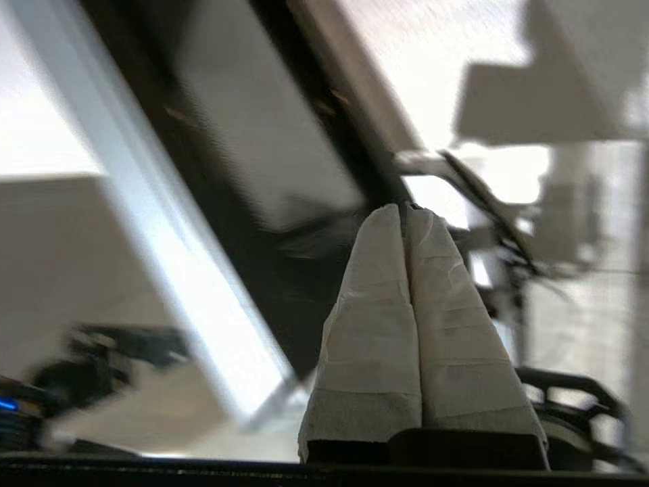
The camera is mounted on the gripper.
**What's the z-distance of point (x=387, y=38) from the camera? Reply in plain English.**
I'd say 38.4 centimeters.

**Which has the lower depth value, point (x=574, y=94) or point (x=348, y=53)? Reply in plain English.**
Point (x=574, y=94), by the look of it.

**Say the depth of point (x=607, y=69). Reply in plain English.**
Maybe 31.2 centimeters.

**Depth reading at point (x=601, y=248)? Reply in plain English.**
About 35.5 centimeters from the camera.

